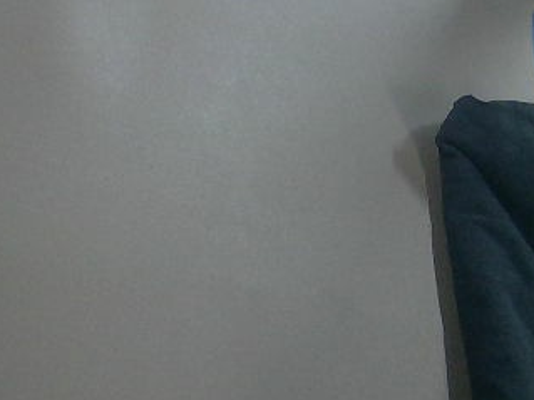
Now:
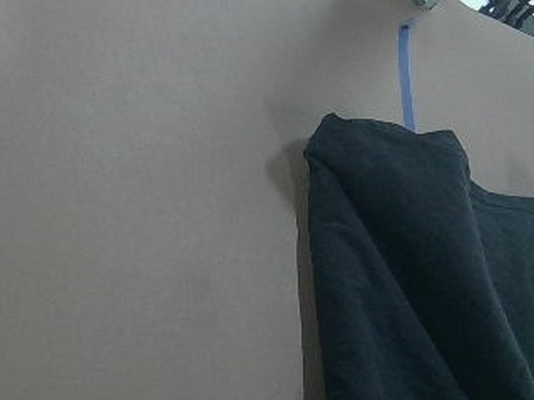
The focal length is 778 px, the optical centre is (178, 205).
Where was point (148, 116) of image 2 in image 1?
[275, 121]
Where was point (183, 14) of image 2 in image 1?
[305, 9]
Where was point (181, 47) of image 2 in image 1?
[305, 45]
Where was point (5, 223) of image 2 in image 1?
[135, 242]
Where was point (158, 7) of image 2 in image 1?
[278, 3]
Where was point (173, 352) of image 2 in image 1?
[317, 379]
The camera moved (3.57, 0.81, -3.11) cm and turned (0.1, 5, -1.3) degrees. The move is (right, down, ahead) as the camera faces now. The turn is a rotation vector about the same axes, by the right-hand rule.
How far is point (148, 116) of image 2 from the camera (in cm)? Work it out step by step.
Match in image 1: (275, 121)
Lens distortion: small
Without the rotation = (275, 121) rotated by (-0.1, -5, 1.3) degrees = (208, 124)
Parallax in x = 208 − 148 = 60 px
Pixels from centre = 208 − 178 = 30 px
Depth = (focal length × move right − pixels from centre × move ahead) ÷ parallax = (778 × 3.57 − 30 × (-3.11)) ÷ 60 = (2777.46 − (-93.3)) ÷ 60 = 2870.76 ÷ 60 = 47.8 cm
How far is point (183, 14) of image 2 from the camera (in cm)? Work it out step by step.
Match in image 1: (305, 9)
Lens distortion: small
Without the rotation = (305, 9) rotated by (-0.1, -5, 1.3) degrees = (240, 15)
Parallax in x = 240 − 183 = 57 px
Pixels from centre = 240 − 178 = 62 px
Depth = (focal length × move right − pixels from centre × move ahead) ÷ parallax = (778 × 3.57 − 62 × (-3.11)) ÷ 57 = (2777.46 − (-192.82)) ÷ 57 = 2970.28 ÷ 57 = 52.1 cm
